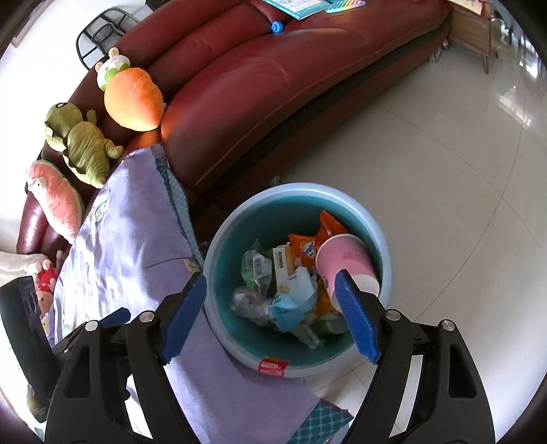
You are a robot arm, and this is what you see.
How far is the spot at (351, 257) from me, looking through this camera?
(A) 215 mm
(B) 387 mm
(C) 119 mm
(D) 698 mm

A

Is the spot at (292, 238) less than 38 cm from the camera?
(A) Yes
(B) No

A

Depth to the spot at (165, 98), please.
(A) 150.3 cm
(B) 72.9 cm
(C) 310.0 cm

B

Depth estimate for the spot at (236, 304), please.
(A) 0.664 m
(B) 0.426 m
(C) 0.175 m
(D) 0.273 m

D

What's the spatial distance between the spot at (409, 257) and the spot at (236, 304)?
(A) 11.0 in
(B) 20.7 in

B

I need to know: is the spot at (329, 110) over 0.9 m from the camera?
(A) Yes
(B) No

B

